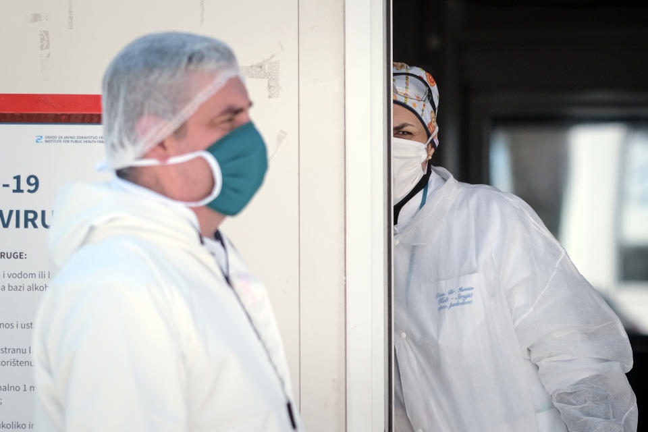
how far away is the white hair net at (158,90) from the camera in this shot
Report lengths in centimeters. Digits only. 126.5
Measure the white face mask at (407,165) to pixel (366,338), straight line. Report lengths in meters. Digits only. 0.453
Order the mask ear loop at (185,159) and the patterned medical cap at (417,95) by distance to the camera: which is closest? mask ear loop
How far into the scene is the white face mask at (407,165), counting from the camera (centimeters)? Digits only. 194.7
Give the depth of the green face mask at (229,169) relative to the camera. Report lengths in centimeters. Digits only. 130.6
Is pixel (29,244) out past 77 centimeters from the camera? Yep
